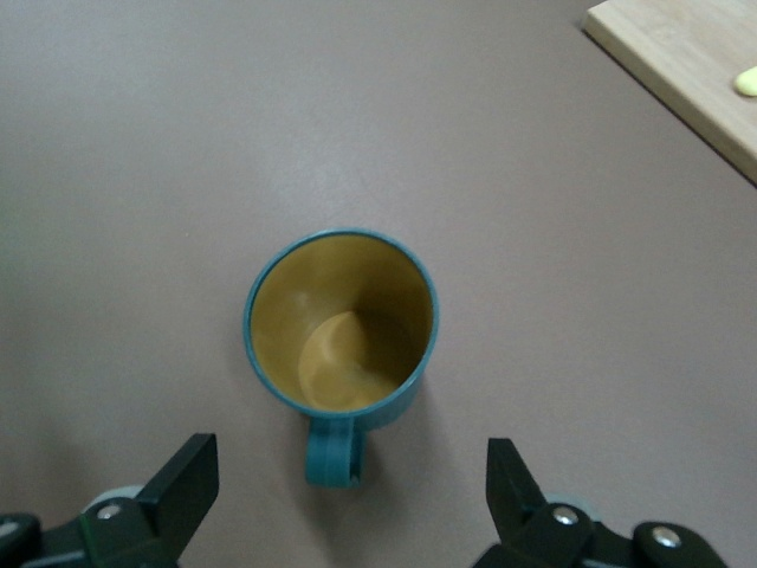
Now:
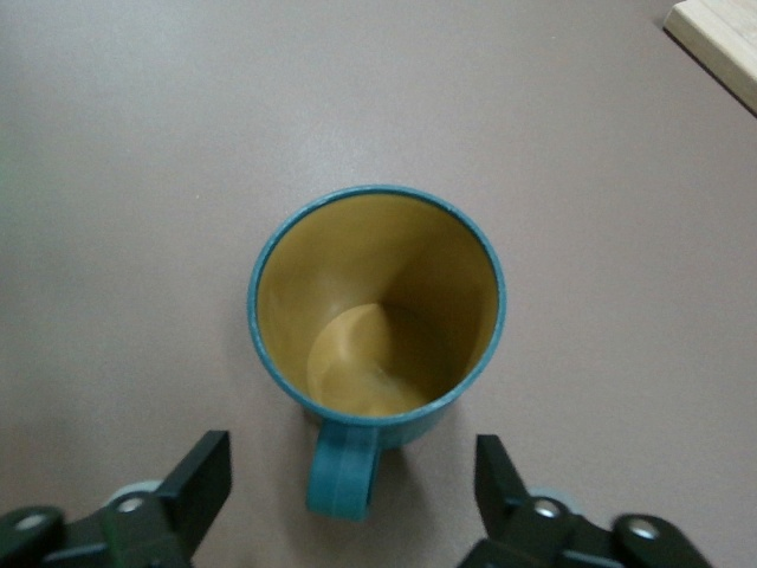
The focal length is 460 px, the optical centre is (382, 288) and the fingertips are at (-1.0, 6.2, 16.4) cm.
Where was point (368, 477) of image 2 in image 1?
[350, 456]
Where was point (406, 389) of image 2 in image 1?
[381, 380]
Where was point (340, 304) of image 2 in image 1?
[320, 317]
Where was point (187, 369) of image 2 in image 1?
[198, 386]
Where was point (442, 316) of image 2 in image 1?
[405, 317]
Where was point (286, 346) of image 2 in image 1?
[278, 361]
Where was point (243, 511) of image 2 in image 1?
[260, 494]
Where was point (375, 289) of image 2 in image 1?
[348, 301]
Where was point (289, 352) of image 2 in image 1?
[280, 365]
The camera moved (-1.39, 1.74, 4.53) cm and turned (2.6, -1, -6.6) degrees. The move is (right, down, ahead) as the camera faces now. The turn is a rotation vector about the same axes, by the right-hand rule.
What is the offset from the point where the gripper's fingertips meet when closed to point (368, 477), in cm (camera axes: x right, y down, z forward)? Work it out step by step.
In image 1: (350, 456)
Lens distortion: small
Corrected for the turn = (350, 456) rotated by (-2.6, 1, 6.6) degrees = (337, 475)
Shift in x = 337 - 368 = -31 px
Pixels from centre = 337 - 382 = -45 px
Depth = (focal length × move right - pixels from centre × move ahead) / shift = (460 × (-1.39) - (-45) × 4.53) / (-31) = (-639.4 - (-203.85)) / (-31) = -435.55 / (-31) = 14.1 cm
Right of the camera = (x - centre x) × depth / focal length = (368 - 382) × 14.1 / 460 = -0.4 cm
Down from the camera = (y - centre y) × depth / focal length = (477 - 288) × 14.1 / 460 = 5.8 cm
From the fingertips = (right, down, depth) - fingertips = (-0.4, 5.8, 14.1) - (-1.0, 6.2, 16.4) = (0.6, -0.4, -2.3) cm
Between the fingers? yes
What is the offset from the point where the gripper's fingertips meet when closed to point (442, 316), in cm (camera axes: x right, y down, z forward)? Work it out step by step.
In image 1: (405, 317)
Lens distortion: small
Corrected for the turn = (405, 317) rotated by (-2.6, 1, 6.6) degrees = (408, 341)
Shift in x = 408 - 442 = -34 px
Pixels from centre = 408 - 382 = 26 px
Depth = (focal length × move right - pixels from centre × move ahead) / shift = (460 × (-1.39) - 26 × 4.53) / (-34) = (-639.4 - 117.78) / (-34) = -757.18 / (-34) = 22.3 cm
Right of the camera = (x - centre x) × depth / focal length = (442 - 382) × 22.3 / 460 = 2.9 cm
Down from the camera = (y - centre y) × depth / focal length = (316 - 288) × 22.3 / 460 = 1.4 cm
From the fingertips = (right, down, depth) - fingertips = (2.9, 1.4, 22.3) - (-1.0, 6.2, 16.4) = (3.9, -4.8, 5.9) cm
Between the fingers? no
